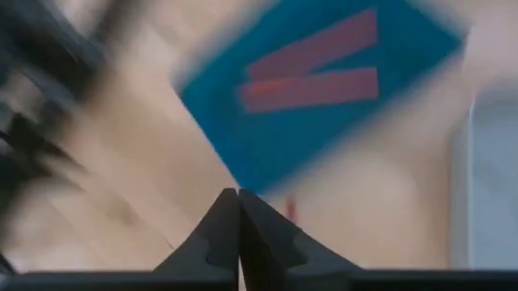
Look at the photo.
gripper to the tray seen at (497, 191): go left or go right?
Answer: Right
Along the approach direction, how far is the tray seen at (497, 191) past the fingertips? (Unit: meters)
Answer: Around 0.179 metres
